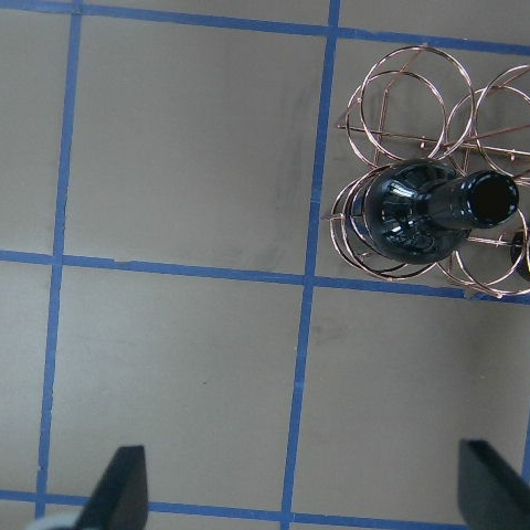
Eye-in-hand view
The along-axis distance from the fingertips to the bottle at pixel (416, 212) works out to 164 mm.
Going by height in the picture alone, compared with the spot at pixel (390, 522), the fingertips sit higher.
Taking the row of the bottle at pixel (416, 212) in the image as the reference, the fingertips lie below it.
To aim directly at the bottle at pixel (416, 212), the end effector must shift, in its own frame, up.
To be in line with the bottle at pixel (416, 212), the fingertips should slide 83 mm right.
